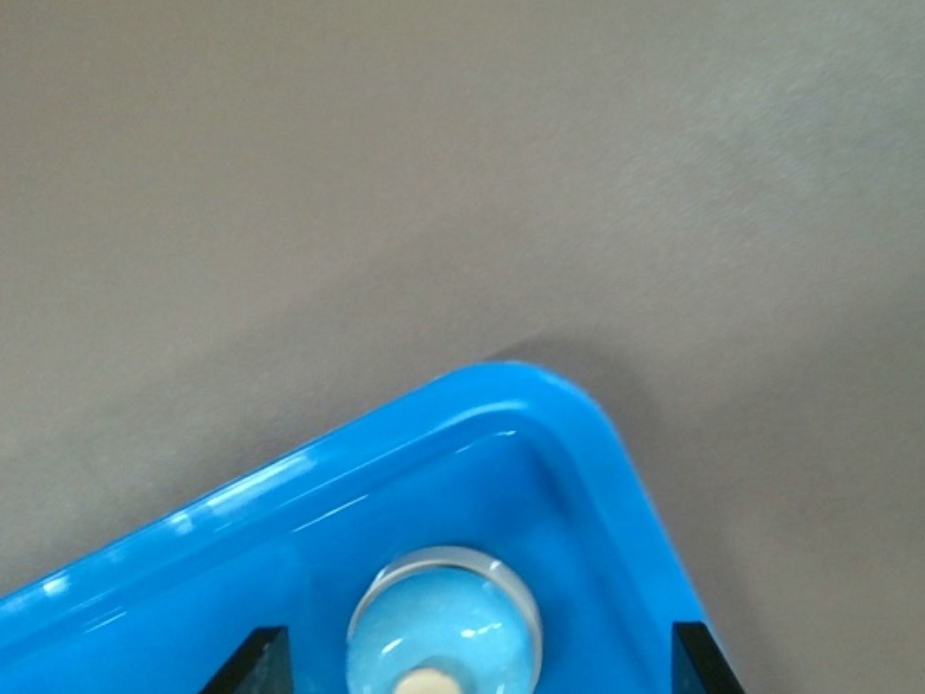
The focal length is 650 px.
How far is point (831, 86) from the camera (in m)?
0.201
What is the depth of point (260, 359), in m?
0.220
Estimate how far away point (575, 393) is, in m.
0.183
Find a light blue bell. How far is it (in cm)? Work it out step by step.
Pixel: (444, 654)
Endpoints: (347, 652), (542, 652)
Span in pixels = 542 − 347 = 195 px
Real span ≈ 6.1 cm
Distance = focal length × real span / span in pixels = 650 × 6.1 / 195 = 20.3 cm
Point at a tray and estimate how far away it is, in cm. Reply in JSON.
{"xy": [237, 532], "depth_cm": 19.5}
